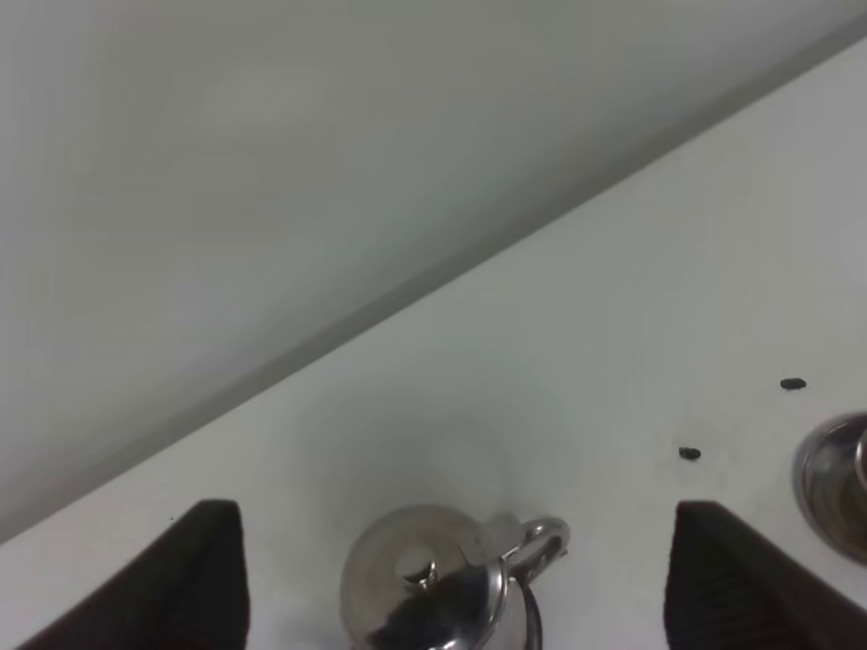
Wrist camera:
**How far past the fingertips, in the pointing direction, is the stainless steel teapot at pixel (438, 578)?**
Approximately 0.184 m

